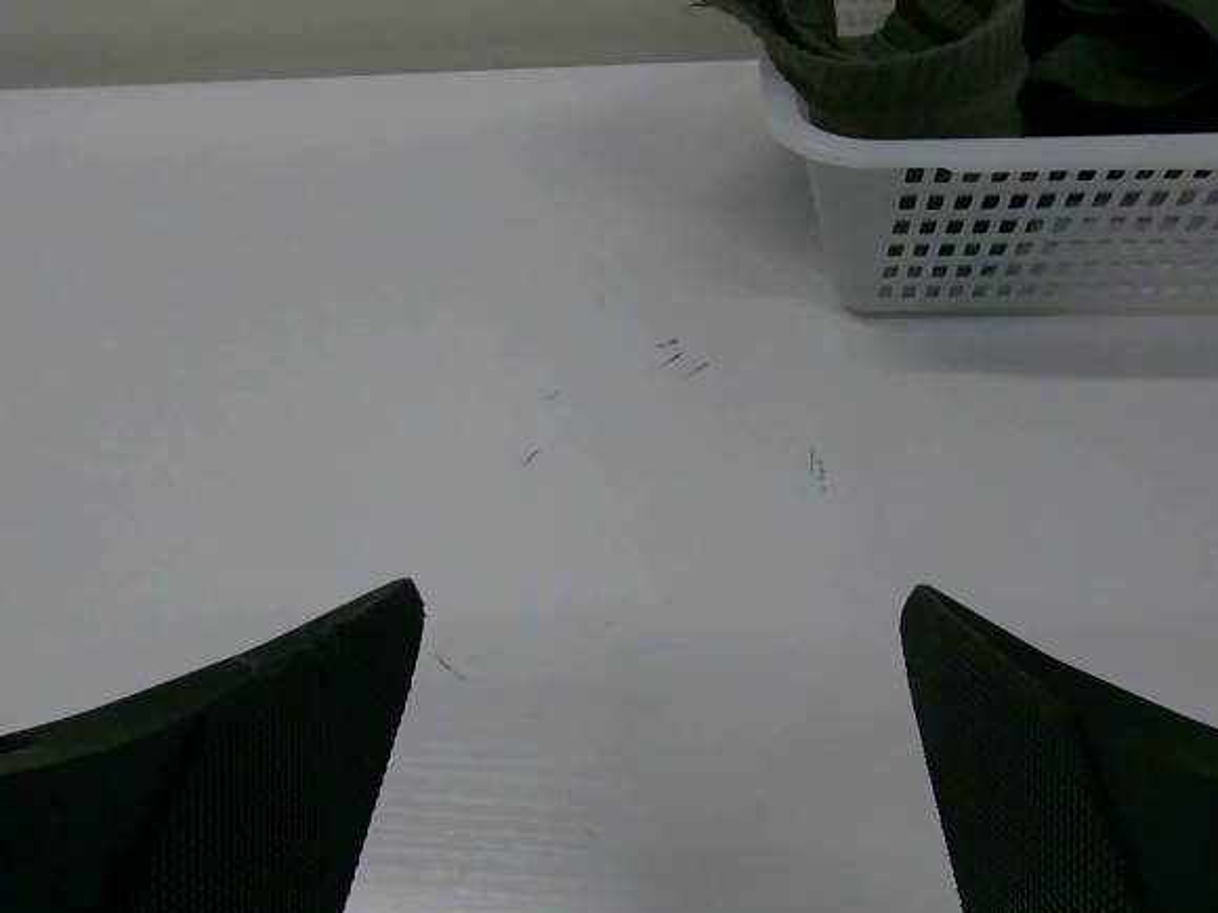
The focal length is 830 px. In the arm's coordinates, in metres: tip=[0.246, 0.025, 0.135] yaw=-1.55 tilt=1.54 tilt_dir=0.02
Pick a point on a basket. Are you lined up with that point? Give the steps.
Basket: pixel (1061, 221)
Going straight down, the gripper lands at: (704, 820)
Offset right in the image: about 0.146 m
Offset up in the image: about 0.209 m
Image right, in the arm's axes = (cos(yaw), sin(yaw)) = (cos(-1.55), sin(-1.55)) = (0.021, -1.000)
Image up, in the arm's axes = (-sin(yaw), cos(yaw)) = (1.000, 0.021)
Move = offset right * image right + offset up * image up = 0.146 * (0.021, -1.000) + 0.209 * (1.000, 0.021) = (0.212, -0.142) m
Target = tip + move = (0.246, 0.025) + (0.212, -0.142) = (0.458, -0.117) m
Length of the move = sqrt(0.212^2 + (-0.142)^2) = 0.255 m
Lined up (within 0.02 m)? 0.255 >= 0.02, so no
